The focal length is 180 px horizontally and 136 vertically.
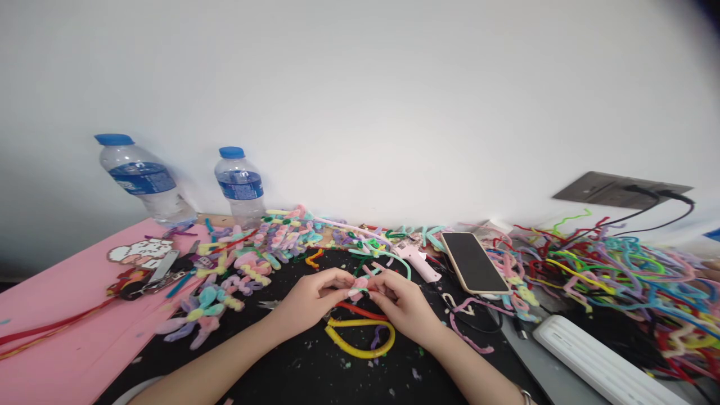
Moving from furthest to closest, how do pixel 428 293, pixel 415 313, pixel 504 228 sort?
pixel 504 228, pixel 428 293, pixel 415 313

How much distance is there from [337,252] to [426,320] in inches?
8.38

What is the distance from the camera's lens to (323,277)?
0.812 feet

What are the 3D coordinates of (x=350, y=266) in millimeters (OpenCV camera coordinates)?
(-20, 169, 353)

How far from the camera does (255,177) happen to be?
0.32 meters

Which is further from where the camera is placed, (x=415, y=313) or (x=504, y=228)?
(x=504, y=228)

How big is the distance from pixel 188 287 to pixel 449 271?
455mm

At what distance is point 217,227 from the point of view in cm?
38.1

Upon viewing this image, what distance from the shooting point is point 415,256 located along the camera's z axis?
365 millimetres

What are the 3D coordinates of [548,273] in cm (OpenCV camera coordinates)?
(39.6, 19.7, 37.4)

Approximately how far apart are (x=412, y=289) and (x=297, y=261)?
0.22 m

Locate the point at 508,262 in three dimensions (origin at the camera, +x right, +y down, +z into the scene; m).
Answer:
(0.316, 0.168, 0.377)

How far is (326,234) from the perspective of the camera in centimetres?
42.2

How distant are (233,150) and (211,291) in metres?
0.28

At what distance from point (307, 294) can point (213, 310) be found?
13.7 centimetres

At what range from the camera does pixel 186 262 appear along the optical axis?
298mm

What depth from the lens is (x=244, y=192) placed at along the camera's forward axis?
1.002 feet

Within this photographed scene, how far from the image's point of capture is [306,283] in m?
0.23

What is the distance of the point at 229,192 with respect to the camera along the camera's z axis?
1.007 ft

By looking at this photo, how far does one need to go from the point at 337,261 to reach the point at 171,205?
34.8 centimetres

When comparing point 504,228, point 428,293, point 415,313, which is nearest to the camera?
point 415,313
